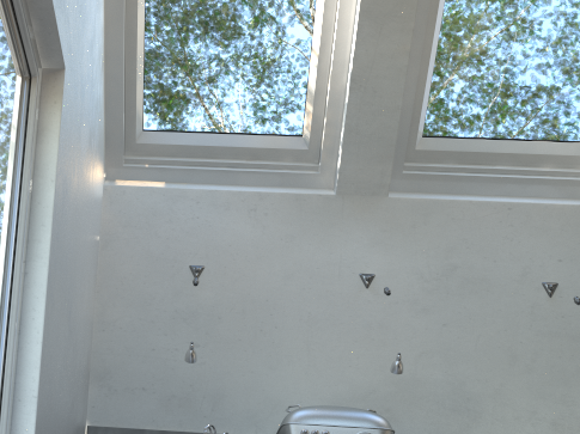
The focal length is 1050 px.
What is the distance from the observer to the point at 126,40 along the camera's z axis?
369 cm

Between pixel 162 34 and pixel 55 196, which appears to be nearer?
pixel 55 196

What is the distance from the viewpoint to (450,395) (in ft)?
11.7

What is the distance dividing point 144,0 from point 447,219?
4.19 ft

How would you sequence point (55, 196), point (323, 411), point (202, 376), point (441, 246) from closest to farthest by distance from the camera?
1. point (55, 196)
2. point (323, 411)
3. point (202, 376)
4. point (441, 246)

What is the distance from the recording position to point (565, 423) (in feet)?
11.7

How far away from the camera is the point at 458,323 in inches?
145

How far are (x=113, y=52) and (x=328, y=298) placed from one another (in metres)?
1.11

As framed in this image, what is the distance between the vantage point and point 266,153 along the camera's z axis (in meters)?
3.89

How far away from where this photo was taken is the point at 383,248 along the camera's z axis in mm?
3758

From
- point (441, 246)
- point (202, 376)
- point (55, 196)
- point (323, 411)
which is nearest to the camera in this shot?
point (55, 196)

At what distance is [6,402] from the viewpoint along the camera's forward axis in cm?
220

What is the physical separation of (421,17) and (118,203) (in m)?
1.17

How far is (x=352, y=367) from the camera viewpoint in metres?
3.58

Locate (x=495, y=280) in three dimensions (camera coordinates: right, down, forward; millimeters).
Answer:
(687, 225, 3751)

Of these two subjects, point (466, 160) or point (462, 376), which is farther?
point (466, 160)

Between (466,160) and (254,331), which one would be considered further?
(466,160)

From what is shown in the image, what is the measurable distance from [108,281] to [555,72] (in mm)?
1669

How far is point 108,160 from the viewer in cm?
380

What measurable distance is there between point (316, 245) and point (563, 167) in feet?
3.03

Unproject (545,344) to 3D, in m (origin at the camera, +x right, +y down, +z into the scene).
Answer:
(0.84, 0.44, 3.68)

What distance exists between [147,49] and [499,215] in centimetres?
134

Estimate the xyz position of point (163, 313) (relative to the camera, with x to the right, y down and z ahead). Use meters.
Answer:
(-0.43, 0.33, 3.58)
